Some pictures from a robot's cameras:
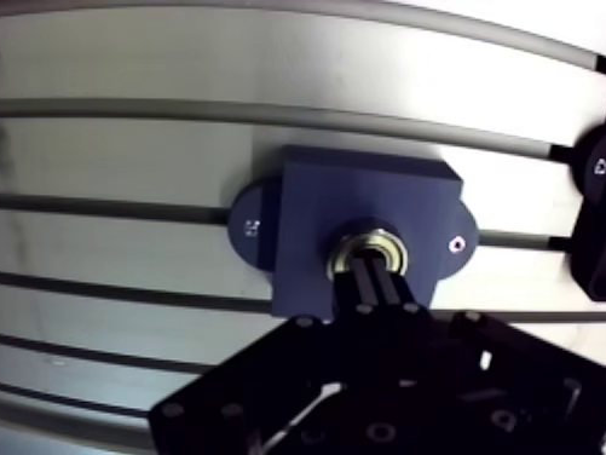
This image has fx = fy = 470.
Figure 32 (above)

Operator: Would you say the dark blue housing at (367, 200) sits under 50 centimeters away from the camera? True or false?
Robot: true
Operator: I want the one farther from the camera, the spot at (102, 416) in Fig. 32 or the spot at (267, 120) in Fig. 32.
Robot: spot at (102, 416) in Fig. 32
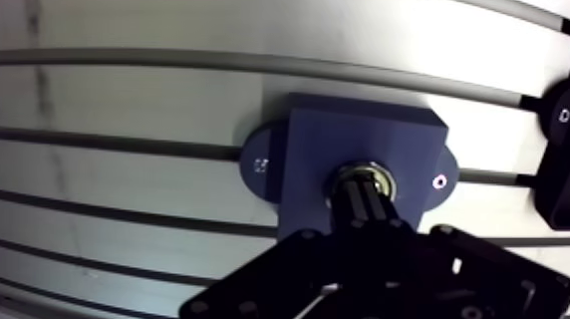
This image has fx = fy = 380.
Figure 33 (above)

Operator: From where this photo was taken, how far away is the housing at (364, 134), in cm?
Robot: 17.3
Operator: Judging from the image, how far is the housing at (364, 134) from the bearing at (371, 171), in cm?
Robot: 1.9
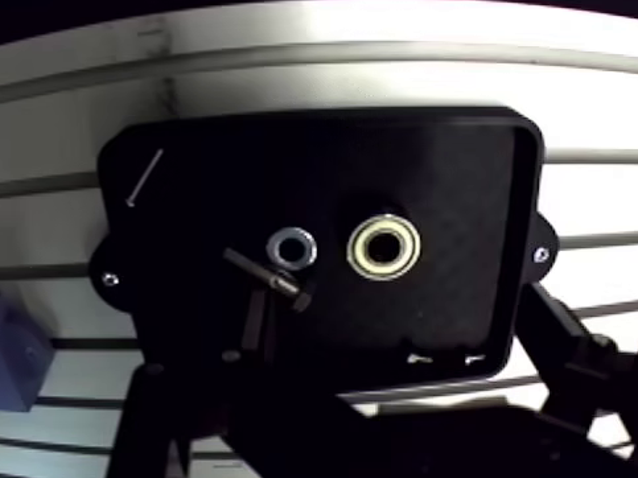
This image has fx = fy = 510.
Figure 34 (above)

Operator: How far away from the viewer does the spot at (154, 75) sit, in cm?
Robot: 20.9
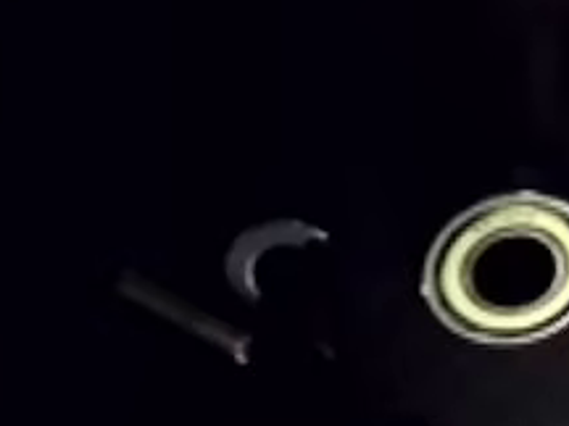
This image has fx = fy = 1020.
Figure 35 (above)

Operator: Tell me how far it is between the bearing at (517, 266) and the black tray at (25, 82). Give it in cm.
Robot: 9.9
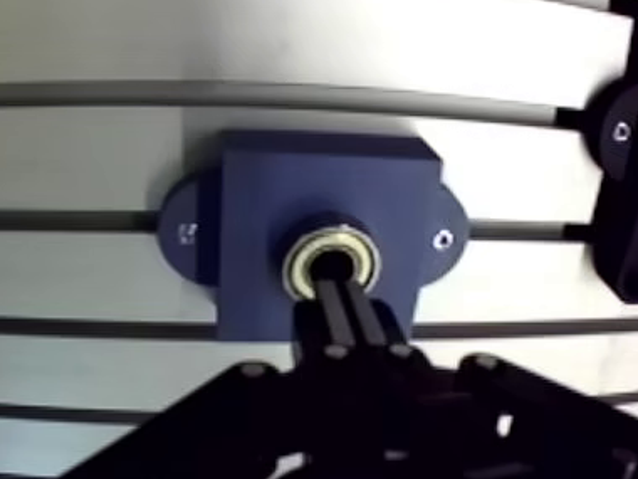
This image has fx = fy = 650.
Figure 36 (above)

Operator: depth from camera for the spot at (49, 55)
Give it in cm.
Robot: 20.2
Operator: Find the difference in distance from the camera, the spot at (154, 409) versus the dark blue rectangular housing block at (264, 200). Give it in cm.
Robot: 6.5
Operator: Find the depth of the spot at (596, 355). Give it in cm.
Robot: 30.7
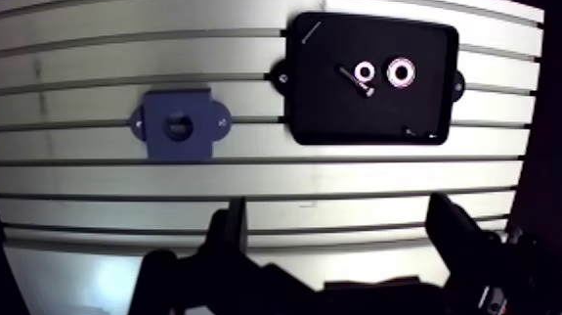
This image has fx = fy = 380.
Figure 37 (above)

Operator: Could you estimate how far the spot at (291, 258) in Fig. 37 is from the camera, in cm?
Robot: 49.4
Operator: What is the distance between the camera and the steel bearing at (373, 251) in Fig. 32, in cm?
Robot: 18.3
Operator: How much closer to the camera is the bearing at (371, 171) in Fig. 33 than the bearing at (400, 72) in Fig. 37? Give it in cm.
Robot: 24.4
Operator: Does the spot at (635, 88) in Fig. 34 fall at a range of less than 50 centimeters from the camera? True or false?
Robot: true
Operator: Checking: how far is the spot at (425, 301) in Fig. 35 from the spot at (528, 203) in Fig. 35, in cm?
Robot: 2.7
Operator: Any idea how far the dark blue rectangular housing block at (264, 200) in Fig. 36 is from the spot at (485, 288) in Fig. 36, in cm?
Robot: 11.5
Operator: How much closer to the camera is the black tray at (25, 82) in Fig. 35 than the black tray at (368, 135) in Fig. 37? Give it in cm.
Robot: 26.9
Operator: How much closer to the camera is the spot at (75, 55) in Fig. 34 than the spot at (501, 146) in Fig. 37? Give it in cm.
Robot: 27.6
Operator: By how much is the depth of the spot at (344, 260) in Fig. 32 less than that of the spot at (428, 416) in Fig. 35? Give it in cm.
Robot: 3.3
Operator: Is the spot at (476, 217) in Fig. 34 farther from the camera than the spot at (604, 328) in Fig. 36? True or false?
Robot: false
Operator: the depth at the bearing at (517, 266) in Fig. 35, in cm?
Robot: 19.0
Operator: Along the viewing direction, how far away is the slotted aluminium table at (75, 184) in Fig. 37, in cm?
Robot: 43.8
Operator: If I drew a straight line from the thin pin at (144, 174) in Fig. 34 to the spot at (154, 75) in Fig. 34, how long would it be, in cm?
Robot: 4.5
